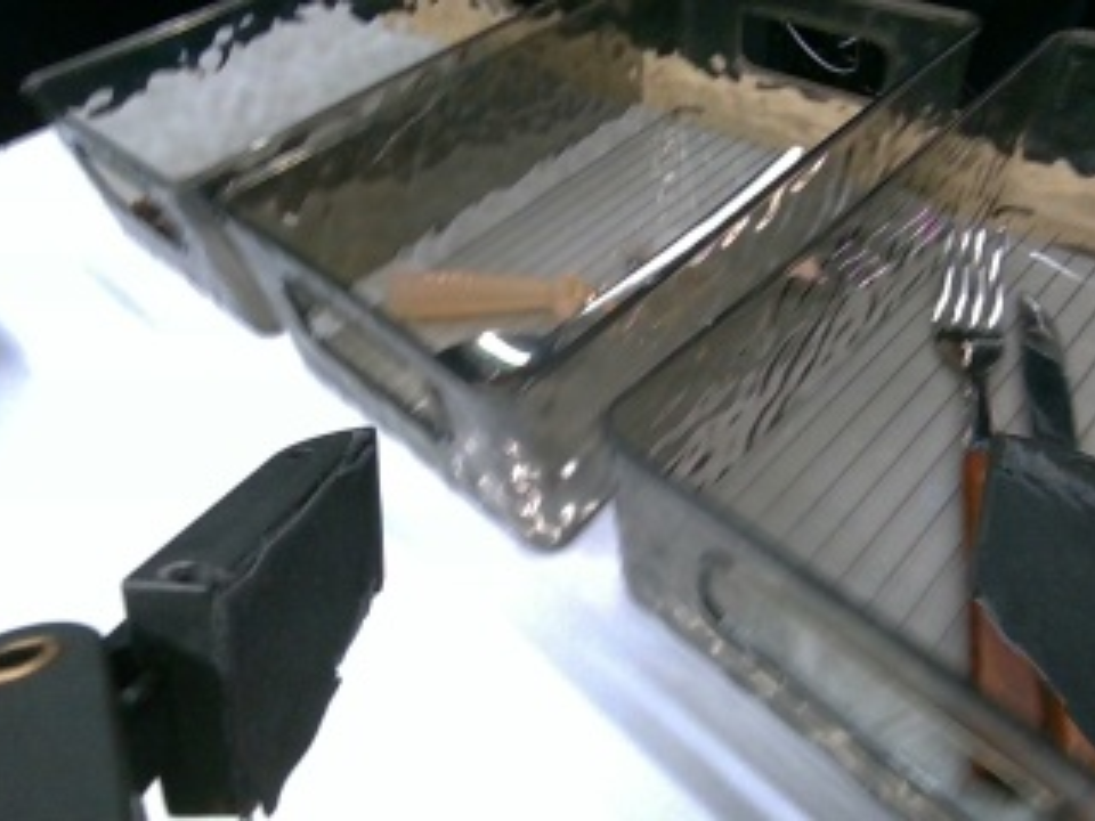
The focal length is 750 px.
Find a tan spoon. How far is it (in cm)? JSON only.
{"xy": [429, 295], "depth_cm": 30.6}
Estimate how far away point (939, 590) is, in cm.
21.4
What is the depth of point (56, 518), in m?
0.27
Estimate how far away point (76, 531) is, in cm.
26.0
